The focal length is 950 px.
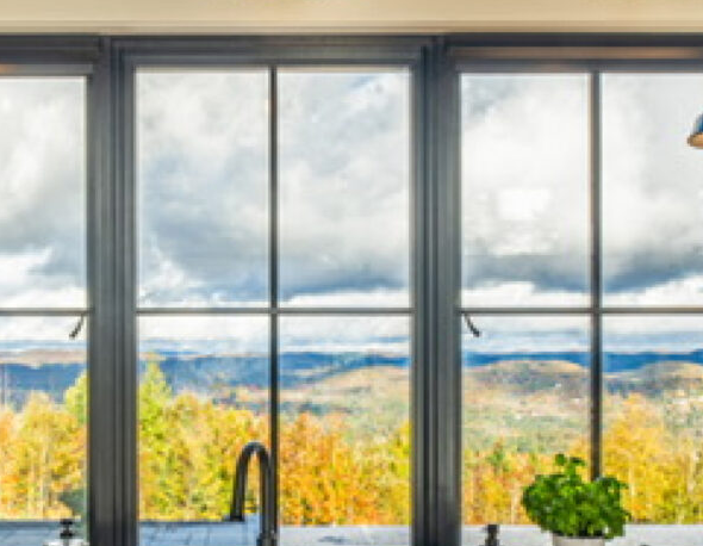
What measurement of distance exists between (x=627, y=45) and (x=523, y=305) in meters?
0.70

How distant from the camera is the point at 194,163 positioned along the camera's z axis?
241cm

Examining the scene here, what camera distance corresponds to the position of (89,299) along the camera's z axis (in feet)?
7.75

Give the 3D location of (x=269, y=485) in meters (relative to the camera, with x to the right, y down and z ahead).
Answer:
(-0.19, 0.50, 2.21)

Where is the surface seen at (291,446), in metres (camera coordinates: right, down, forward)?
(-0.15, 0.44, 2.40)

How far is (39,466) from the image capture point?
7.76ft

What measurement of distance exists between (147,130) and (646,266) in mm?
1325

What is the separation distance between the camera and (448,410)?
2393 mm

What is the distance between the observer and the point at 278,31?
2379 mm

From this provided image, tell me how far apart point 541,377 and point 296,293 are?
66 centimetres

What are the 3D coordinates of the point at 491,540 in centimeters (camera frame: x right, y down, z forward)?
(32, 61, 217)

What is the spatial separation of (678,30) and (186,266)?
4.49 feet

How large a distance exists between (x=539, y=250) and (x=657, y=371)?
17.0 inches

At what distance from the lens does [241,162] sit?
7.88 ft

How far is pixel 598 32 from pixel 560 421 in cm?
98

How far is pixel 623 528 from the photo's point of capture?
230 cm

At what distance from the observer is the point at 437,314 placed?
7.88 ft

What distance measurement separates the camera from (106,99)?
2.36 metres
